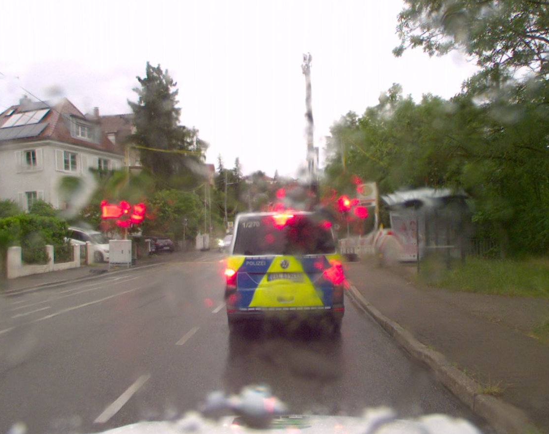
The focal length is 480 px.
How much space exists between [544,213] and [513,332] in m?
11.4

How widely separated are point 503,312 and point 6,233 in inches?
668

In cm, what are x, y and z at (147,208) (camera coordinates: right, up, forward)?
(-775, 49, 2873)

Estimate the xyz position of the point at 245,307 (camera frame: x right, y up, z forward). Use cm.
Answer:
(-45, -135, 711)

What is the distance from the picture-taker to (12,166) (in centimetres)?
3517

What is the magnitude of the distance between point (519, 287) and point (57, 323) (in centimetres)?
966

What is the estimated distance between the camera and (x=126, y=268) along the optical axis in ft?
72.6

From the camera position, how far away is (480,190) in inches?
858

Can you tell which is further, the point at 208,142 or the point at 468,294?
the point at 208,142

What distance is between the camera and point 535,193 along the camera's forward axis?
20.0 meters

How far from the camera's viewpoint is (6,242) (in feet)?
57.1

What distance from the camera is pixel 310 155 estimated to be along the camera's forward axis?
58.6 metres

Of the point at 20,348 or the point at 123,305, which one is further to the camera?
the point at 123,305

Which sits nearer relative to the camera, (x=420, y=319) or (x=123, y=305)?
(x=420, y=319)

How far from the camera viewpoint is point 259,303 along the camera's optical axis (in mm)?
7041

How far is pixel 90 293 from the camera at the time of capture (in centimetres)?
1296

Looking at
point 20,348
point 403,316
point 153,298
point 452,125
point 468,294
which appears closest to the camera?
point 20,348

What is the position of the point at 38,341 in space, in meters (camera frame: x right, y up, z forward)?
(-3.52, -1.84, 6.95)

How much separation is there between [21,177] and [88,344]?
32828mm

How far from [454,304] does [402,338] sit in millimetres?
3493

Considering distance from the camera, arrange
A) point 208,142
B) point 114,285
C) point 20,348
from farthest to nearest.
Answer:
1. point 208,142
2. point 114,285
3. point 20,348

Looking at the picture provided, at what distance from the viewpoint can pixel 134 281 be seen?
16019 mm

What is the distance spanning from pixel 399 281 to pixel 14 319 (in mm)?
9883
